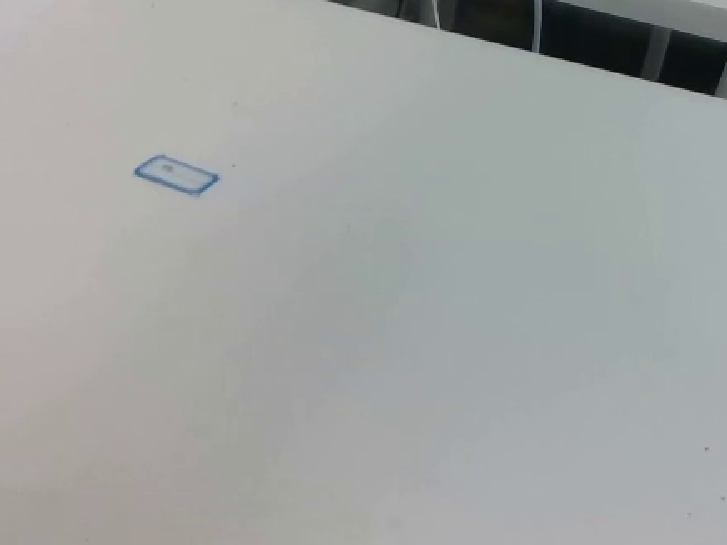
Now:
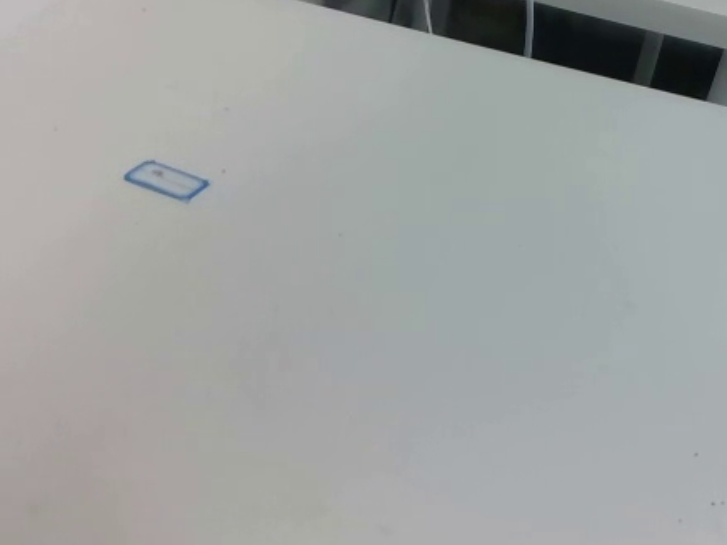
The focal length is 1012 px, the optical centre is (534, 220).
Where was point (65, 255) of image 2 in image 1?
[77, 251]
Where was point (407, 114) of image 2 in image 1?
[416, 109]
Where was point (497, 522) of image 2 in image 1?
[507, 517]
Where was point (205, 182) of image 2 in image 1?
[216, 177]
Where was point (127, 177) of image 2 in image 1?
[137, 172]
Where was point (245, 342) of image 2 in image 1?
[256, 337]
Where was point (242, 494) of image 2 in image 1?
[253, 488]
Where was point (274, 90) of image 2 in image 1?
[283, 86]
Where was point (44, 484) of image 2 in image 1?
[56, 478]
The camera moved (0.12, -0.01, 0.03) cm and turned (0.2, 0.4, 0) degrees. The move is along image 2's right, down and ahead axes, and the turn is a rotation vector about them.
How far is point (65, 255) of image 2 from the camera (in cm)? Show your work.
Same point in image 1: (77, 251)
Lens distortion: small
Without the rotation = (77, 251) rotated by (-0.2, -0.4, 0) degrees = (68, 255)
Disparity in x = 68 − 65 = 3 px, too small to triangulate
Estimated depth ≈ 41.3 cm
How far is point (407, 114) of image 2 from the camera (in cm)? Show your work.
Same point in image 1: (416, 109)
Lens distortion: small
Without the rotation = (416, 109) rotated by (-0.2, -0.4, 0) degrees = (409, 112)
Disparity in x = 409 − 407 = 2 px, too small to triangulate
Estimated depth ≈ 58.3 cm
